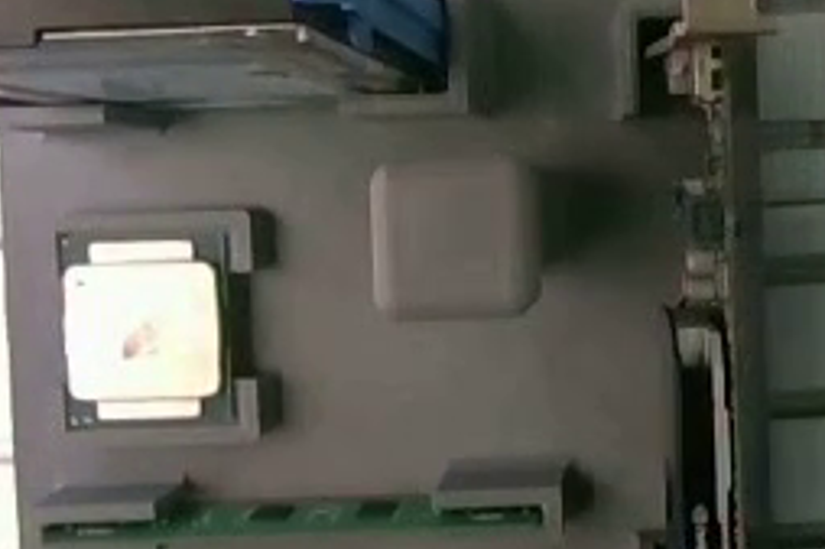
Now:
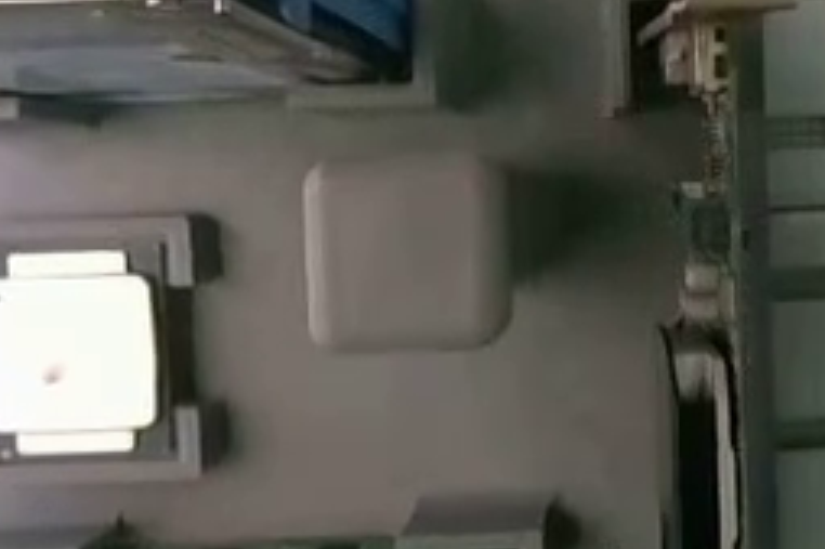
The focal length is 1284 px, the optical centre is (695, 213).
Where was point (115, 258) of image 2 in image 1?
[183, 247]
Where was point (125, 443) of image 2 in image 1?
[192, 410]
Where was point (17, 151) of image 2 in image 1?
[95, 151]
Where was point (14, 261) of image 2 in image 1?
[94, 249]
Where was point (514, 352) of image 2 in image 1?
[538, 328]
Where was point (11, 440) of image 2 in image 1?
[92, 407]
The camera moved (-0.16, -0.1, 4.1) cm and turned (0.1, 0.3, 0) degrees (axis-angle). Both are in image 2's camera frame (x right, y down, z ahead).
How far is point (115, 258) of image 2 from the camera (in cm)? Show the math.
Match in image 1: (183, 247)
Lens distortion: small
Without the rotation = (183, 247) rotated by (-0.1, -0.3, 0) degrees = (175, 249)
Shift in x = 175 - 115 = 60 px
Pixels from centre = 175 - 695 = -520 px
Depth = (focal length * move right - pixels from centre * move ahead) / shift = (1284 * (-0.16) - (-520) * 4.1) / 60 = (-205.44 - (-2132)) / 60 = 1926.56 / 60 = 32.1 cm
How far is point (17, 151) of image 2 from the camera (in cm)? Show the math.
Match in image 1: (95, 151)
Lens distortion: small
Without the rotation = (95, 151) rotated by (-0.1, -0.3, 0) degrees = (87, 153)
Shift in x = 87 - 17 = 70 px
Pixels from centre = 87 - 695 = -608 px
Depth = (focal length * move right - pixels from centre * move ahead) / shift = (1284 * (-0.16) - (-608) * 4.1) / 70 = (-205.44 - (-2492.8)) / 70 = 2287.36 / 70 = 32.7 cm
